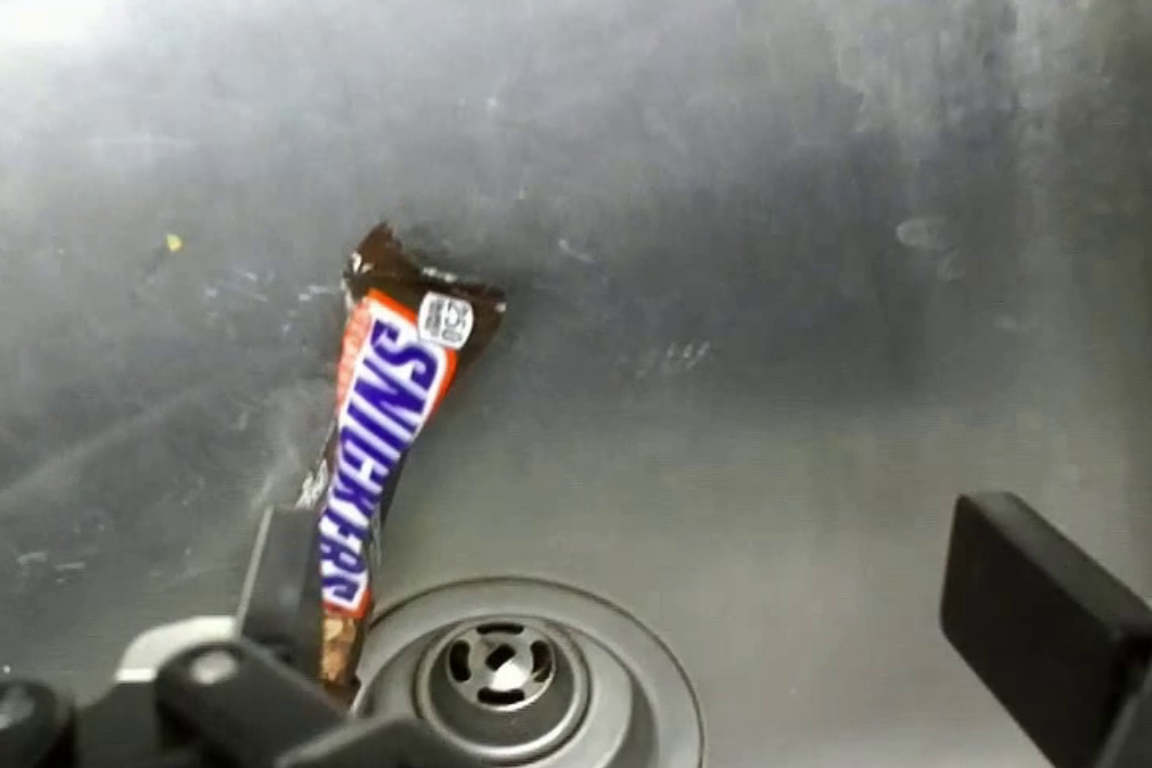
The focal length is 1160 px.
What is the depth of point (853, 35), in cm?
26.2
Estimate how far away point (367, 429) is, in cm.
28.2
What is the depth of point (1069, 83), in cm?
25.5
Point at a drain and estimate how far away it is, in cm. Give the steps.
Location: (513, 662)
Opposite edges: (389, 611), (700, 763)
Span in the image = √((700 − 389)² + (763 − 611)²) = 346 px
True span ≈ 10.1 cm
Depth = focal length × true span ÷ span in the image = 1160 × 10.1 ÷ 346 = 33.9 cm
